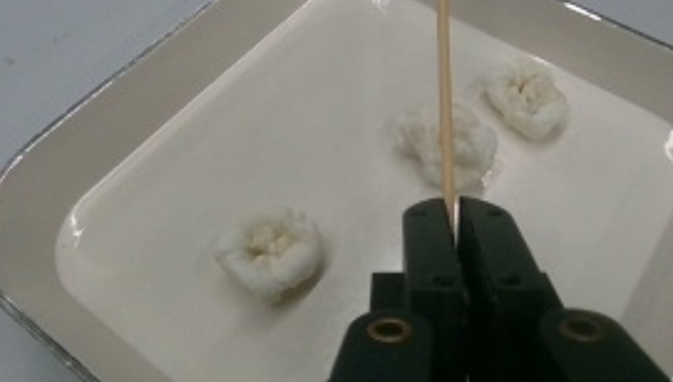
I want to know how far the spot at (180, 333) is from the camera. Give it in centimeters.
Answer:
12.5 cm.
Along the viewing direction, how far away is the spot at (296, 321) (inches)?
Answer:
4.9 in.
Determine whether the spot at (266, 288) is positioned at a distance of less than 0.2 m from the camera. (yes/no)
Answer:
Yes.
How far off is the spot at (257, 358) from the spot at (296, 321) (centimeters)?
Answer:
1.2 cm.
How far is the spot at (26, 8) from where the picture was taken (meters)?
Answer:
0.192 m.
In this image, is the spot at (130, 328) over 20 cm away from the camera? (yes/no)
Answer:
No.
